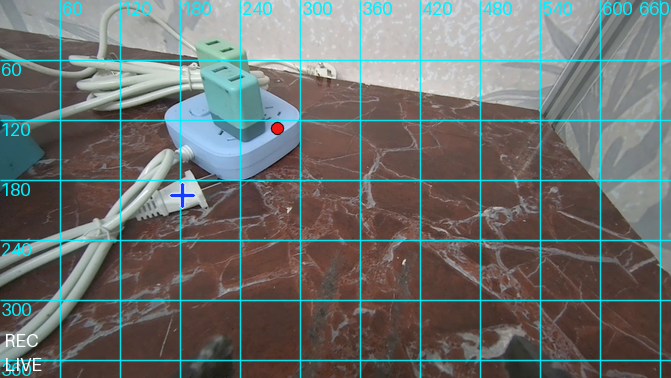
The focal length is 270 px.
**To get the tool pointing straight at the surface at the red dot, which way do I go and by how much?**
left: 0.077 meters and up: 0.024 meters

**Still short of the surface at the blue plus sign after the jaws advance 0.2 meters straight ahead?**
no

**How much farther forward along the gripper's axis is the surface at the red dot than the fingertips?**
0.185 meters

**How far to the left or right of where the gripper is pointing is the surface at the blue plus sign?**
left: 0.134 meters

